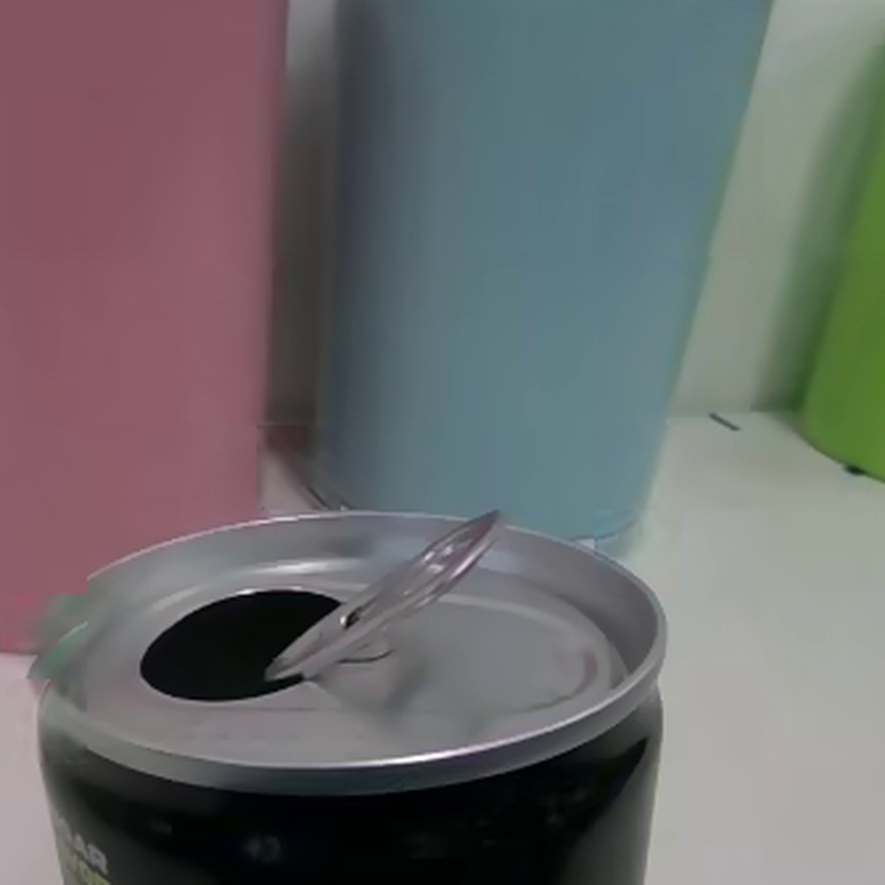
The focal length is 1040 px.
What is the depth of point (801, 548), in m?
0.470
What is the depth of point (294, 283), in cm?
47.8
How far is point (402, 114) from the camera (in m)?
0.348
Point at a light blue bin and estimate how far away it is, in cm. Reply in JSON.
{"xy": [529, 186], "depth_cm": 34.2}
